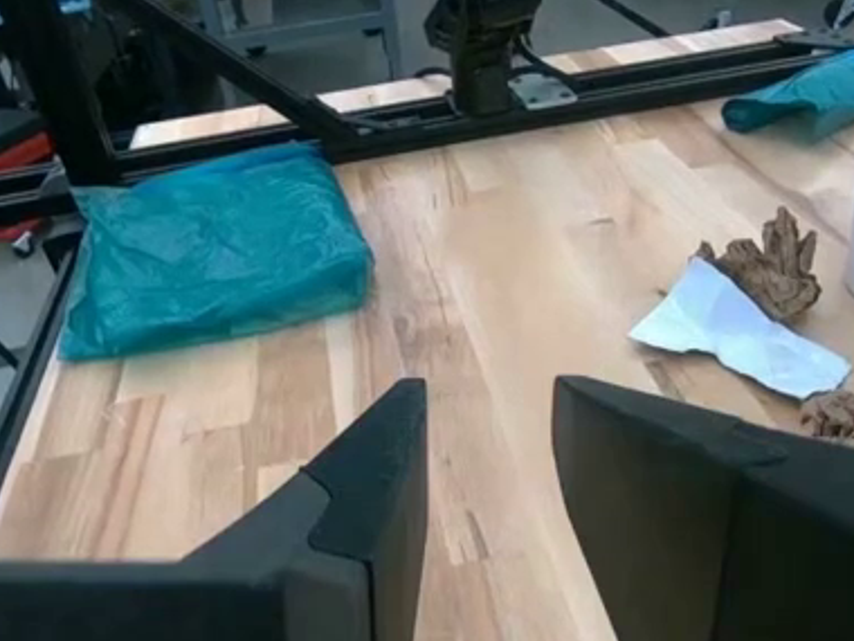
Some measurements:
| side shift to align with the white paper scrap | 6.2 inches to the right |
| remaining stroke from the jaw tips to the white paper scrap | 11.6 inches |
